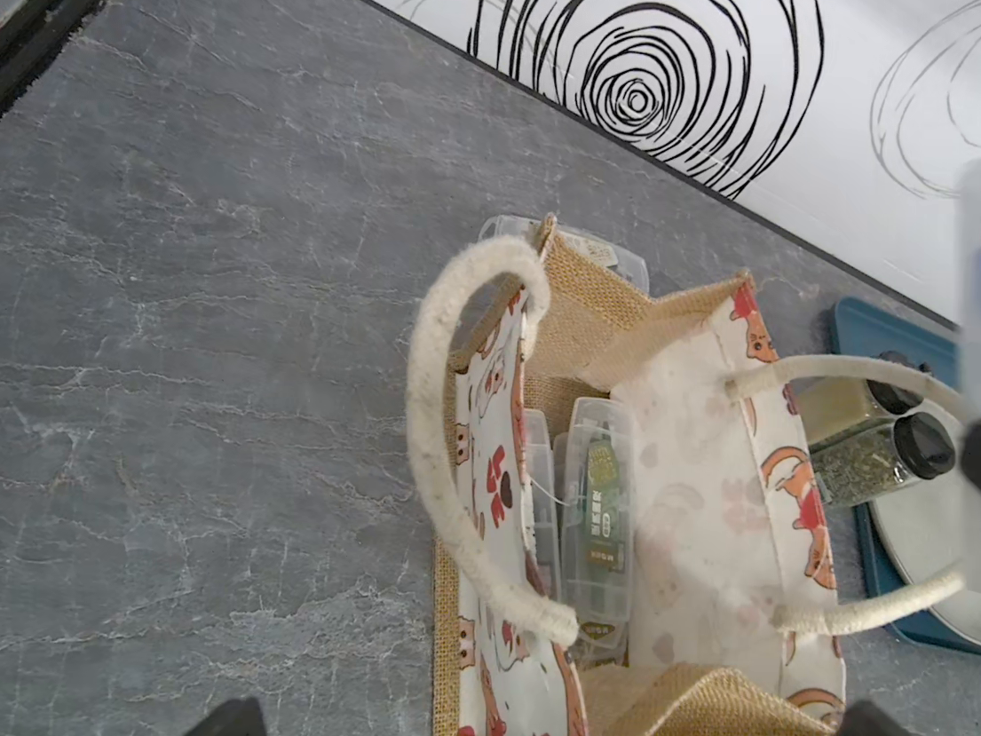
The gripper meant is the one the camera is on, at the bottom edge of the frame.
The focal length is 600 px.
[INFO] side shift to align with the canvas bag at 729,678 (mm; use signs: + is right): 68
[INFO] forward gap from the gripper tips along the gripper's axis to the canvas bag at 729,678 (mm): 91
